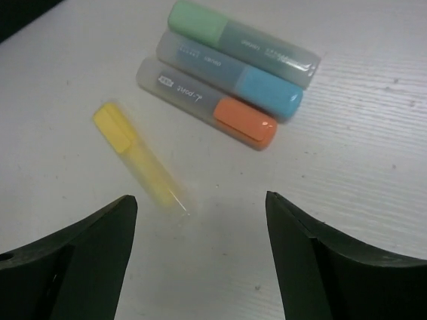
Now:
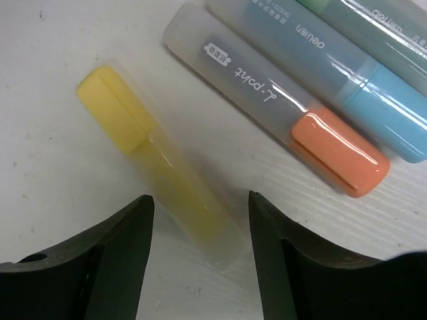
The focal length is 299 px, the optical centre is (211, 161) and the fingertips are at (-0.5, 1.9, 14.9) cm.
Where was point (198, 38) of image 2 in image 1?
[155, 75]
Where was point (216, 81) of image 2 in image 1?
[168, 96]
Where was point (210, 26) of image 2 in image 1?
[160, 67]
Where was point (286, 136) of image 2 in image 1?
[212, 119]
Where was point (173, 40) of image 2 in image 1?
[141, 79]
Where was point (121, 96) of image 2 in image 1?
[116, 119]
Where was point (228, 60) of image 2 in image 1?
[172, 83]
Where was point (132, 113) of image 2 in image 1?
[122, 128]
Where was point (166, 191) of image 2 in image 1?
[144, 178]
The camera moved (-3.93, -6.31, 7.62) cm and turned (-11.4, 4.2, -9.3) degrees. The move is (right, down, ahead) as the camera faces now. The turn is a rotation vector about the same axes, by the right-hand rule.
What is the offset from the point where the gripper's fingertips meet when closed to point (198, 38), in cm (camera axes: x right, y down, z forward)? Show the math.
In image 1: (155, 75)
Lens distortion: small
Corrected for the turn = (155, 75) rotated by (11.4, -4.2, 9.3) degrees = (147, -7)
Parallax in x = 147 − 198 = -51 px
Pixels from centre = 147 − 211 = -64 px
Depth = (focal length × move right − pixels from centre × move ahead) ÷ parallax = (299 × (-3.93) − (-64) × 7.62) ÷ (-51) = (-1175.07 − (-487.68)) ÷ (-51) = -687.39 ÷ (-51) = 13.5 cm
Right of the camera = (x − centre x) × depth ÷ focal length = (198 − 211) × 13.5 ÷ 299 = -0.6 cm
Down from the camera = (y − centre y) × depth ÷ focal length = (38 − 161) × 13.5 ÷ 299 = -5.6 cm
Offset = (right, down, depth) − fingertips = (-0.6, -5.6, 13.5) − (-0.5, 1.9, 14.9) = (-0.1, -7.5, -1.4) cm
Between the fingers? no
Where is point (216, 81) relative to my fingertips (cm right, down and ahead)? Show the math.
In image 1: (168, 96)
Lens distortion: small
Corrected for the turn = (168, 96) rotated by (11.4, -4.2, 9.3) degrees = (159, 20)
Parallax in y = 20 − 81 = -61 px
Pixels from centre = 20 − 161 = -141 px
Depth = (focal length × move down − pixels from centre × move ahead) ÷ parallax = (299 × (-6.31) − (-141) × 7.62) ÷ (-61) = (-1886.69 − (-1074.42)) ÷ (-61) = -812.27 ÷ (-61) = 13.3 cm
Right of the camera = (x − centre x) × depth ÷ focal length = (216 − 211) × 13.3 ÷ 299 = 0.2 cm
Down from the camera = (y − centre y) × depth ÷ focal length = (81 − 161) × 13.3 ÷ 299 = -3.6 cm
Offset = (right, down, depth) − fingertips = (0.2, -3.6, 13.3) − (-0.5, 1.9, 14.9) = (0.7, -5.5, -1.6) cm
Between the fingers? no
